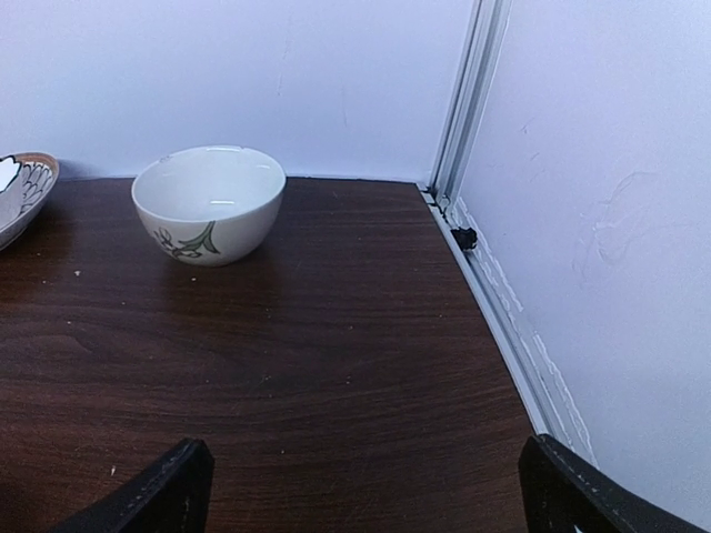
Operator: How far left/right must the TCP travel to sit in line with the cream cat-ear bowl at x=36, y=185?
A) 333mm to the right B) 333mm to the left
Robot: B)
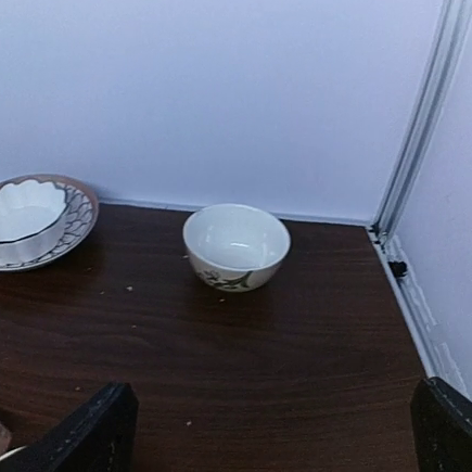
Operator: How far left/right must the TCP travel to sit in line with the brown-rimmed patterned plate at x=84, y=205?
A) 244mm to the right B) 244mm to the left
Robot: B)
